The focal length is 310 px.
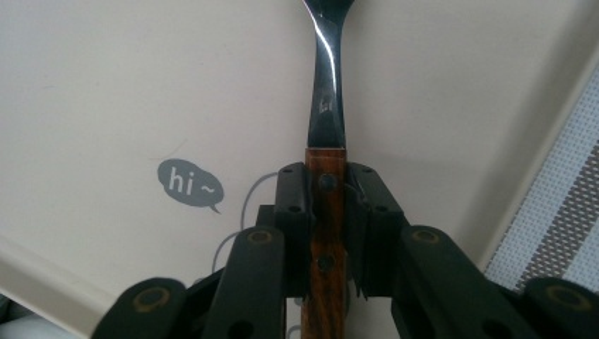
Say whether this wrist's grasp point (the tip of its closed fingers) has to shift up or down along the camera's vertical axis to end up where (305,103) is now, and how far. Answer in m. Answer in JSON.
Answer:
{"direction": "up", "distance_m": 0.032}

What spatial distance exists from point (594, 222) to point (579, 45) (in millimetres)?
60

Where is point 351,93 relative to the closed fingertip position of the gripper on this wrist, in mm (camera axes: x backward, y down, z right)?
(-4, -35, 11)

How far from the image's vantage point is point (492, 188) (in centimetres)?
11.0

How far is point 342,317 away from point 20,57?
18.5 cm

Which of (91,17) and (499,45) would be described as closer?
(499,45)

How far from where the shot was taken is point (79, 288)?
0.152 metres

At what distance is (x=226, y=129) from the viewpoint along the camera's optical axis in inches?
5.07

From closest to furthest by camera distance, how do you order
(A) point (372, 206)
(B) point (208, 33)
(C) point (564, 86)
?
(A) point (372, 206) → (C) point (564, 86) → (B) point (208, 33)

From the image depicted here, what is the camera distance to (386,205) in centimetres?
7.2

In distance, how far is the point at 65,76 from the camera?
0.467ft

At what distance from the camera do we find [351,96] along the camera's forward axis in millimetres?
117

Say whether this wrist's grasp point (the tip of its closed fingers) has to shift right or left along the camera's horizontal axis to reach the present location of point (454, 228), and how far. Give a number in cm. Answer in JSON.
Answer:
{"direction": "right", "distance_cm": 4.9}

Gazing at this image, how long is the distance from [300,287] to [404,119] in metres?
0.073

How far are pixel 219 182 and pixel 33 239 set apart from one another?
109 mm

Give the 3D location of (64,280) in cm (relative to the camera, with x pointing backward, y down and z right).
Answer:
(-15.4, 5.6, -11.8)

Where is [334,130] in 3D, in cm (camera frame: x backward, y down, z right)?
(-8.8, -1.1, 1.0)

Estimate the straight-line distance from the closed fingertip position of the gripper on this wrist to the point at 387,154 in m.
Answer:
0.028

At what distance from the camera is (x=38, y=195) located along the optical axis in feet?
0.501

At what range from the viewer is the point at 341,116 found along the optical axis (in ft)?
0.290

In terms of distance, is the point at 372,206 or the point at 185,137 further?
the point at 185,137

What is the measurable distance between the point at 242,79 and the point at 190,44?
0.091 feet

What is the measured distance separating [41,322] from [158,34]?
16.6 centimetres

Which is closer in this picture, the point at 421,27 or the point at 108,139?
the point at 421,27

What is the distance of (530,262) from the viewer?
0.365 ft

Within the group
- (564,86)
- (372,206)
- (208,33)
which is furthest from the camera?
(208,33)

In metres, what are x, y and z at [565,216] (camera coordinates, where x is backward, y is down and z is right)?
(-0.108, 0.017, 0.094)
